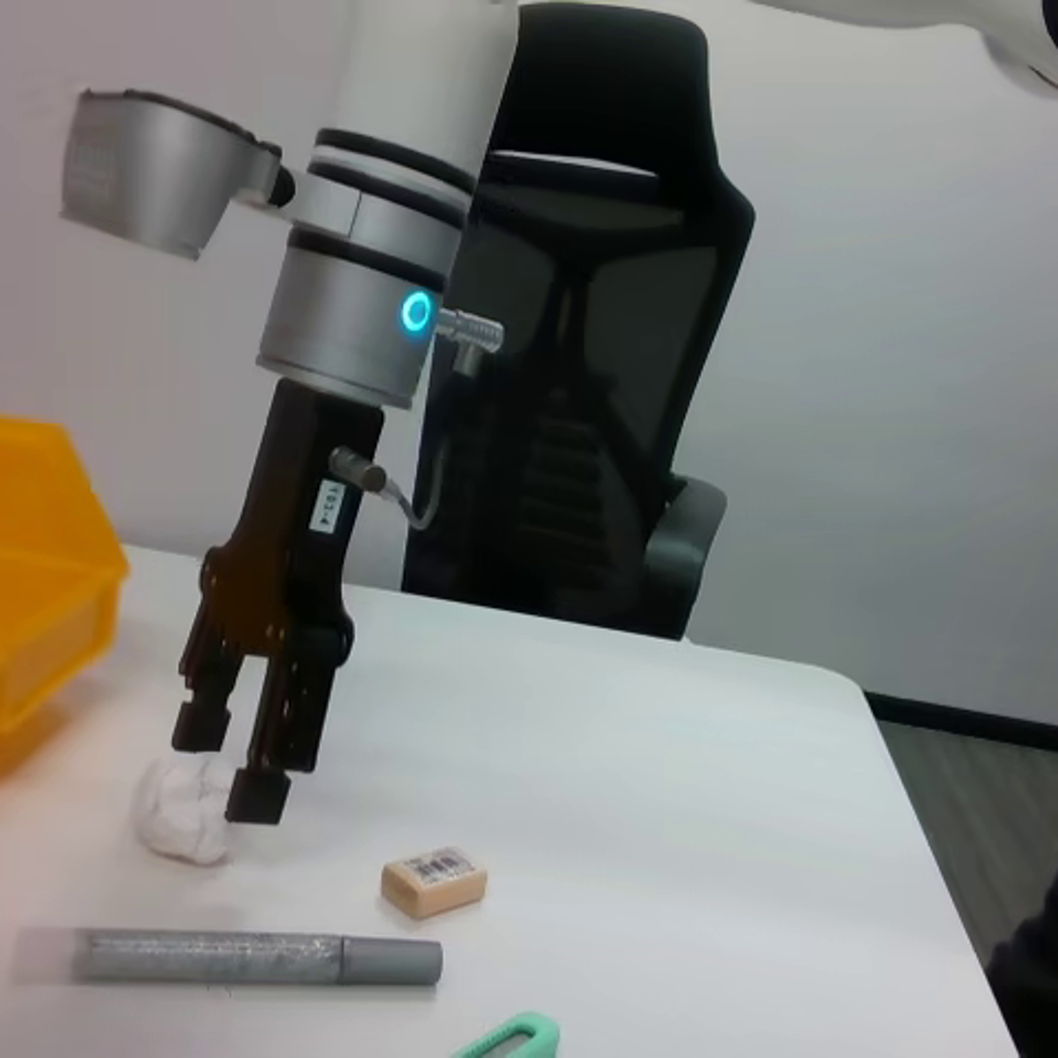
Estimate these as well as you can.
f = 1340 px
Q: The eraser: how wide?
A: Something like 21 mm.
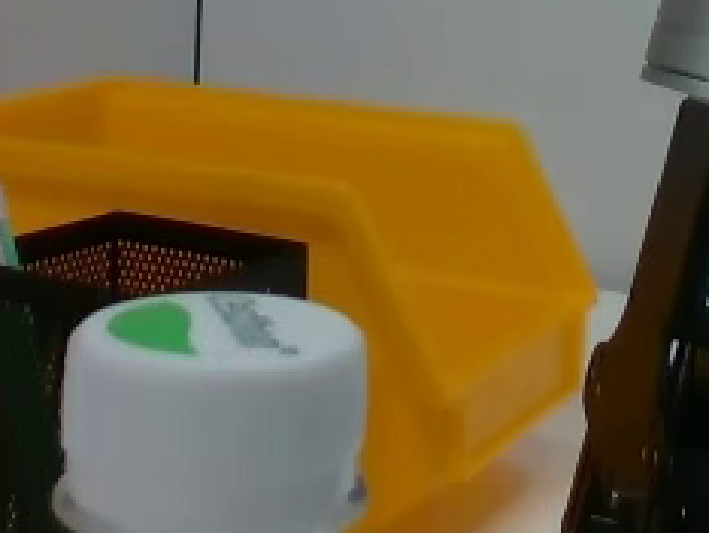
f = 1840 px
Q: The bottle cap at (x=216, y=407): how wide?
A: Something like 31 mm.
